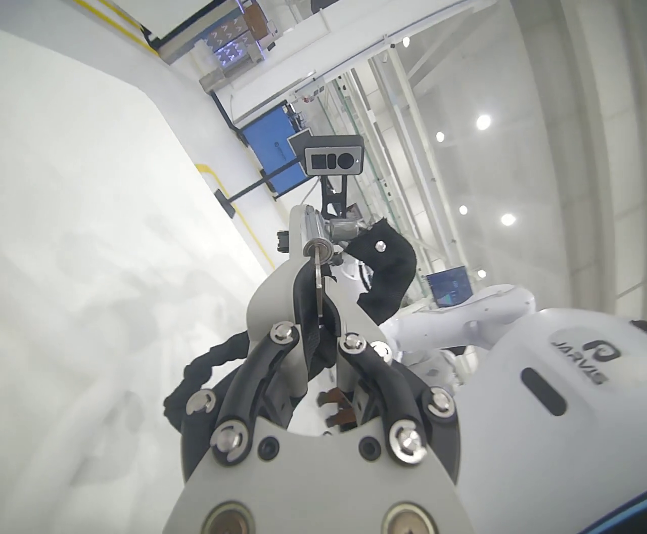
[request] Out of pixel (435, 396) and the key at pixel (319, 286), which is closer in?
[1] the key at pixel (319, 286)
[2] pixel (435, 396)
[reply] [2] pixel (435, 396)
[request] pixel (245, 82) further than 6900 millimeters from cam
[1] No
[2] Yes
[reply] [1] No
[request] distance from camera to pixel (503, 463)?
[1] 255 millimeters
[2] 369 millimeters
[reply] [1] 255 millimeters
[request] Tell me the distance from the camera to pixel (55, 220).
[1] 1241 millimeters
[2] 410 millimeters
[3] 714 millimeters
[4] 236 millimeters
[reply] [4] 236 millimeters
[request] What is the depth value of pixel (158, 118)?
[1] 279 millimeters
[2] 2057 millimeters
[3] 1057 millimeters
[4] 543 millimeters
[reply] [4] 543 millimeters
[request] Taking depth into account, what's the distance between the key at pixel (319, 286) and pixel (435, 396)?
[1] 34 millimeters
[2] 71 millimeters
[reply] [2] 71 millimeters
